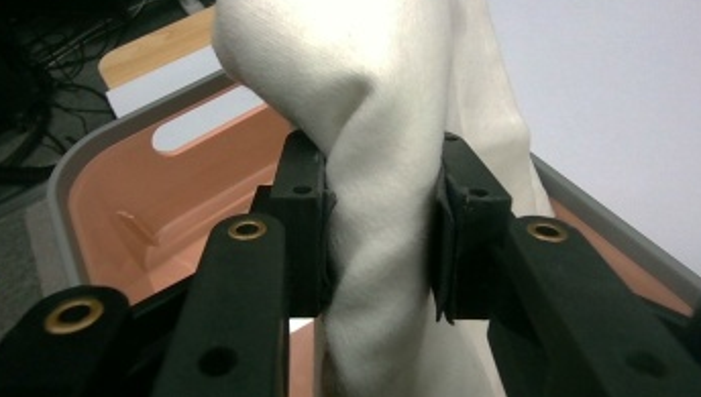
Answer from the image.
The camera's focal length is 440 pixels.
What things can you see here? I can see a black gripper holding a cream cloth, an orange-pink bin with a grey rim, a white surface, a light wood-coloured edge and some dark cables.
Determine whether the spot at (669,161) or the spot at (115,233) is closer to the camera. The spot at (115,233).
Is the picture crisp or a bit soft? It's a bit soft and grainy, without much fine detail.
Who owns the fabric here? I can't tell who owns it from the photo.
